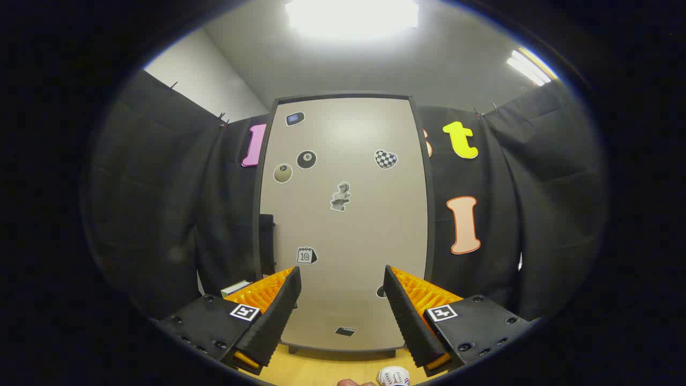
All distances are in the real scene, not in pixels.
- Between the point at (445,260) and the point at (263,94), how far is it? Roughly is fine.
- 252 centimeters.
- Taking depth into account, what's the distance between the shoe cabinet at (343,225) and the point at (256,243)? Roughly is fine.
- 19 centimeters.
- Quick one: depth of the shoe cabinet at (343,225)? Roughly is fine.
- 33 centimeters.
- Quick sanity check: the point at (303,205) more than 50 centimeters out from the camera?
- No.
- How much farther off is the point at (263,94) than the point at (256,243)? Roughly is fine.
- 128 centimeters.
